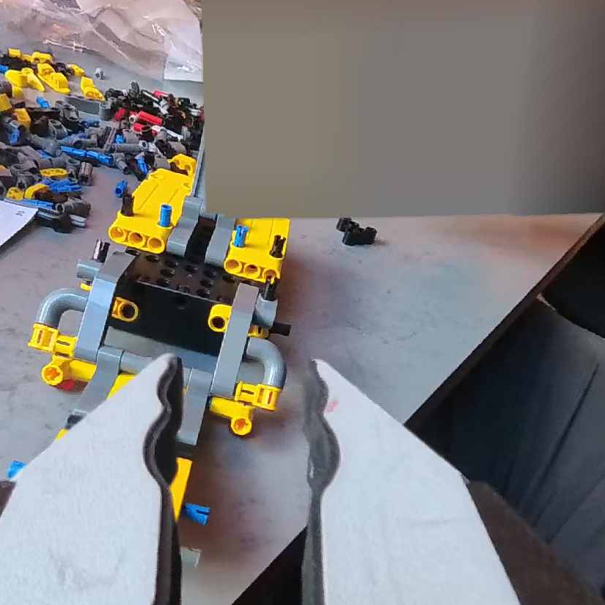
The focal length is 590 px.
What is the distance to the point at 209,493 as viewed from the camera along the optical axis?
181mm

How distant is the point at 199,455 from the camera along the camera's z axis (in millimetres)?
195

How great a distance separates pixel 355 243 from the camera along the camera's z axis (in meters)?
0.38

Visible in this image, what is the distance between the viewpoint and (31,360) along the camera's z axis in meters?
0.21

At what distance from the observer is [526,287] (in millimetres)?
397

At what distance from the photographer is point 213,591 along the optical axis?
0.15 metres
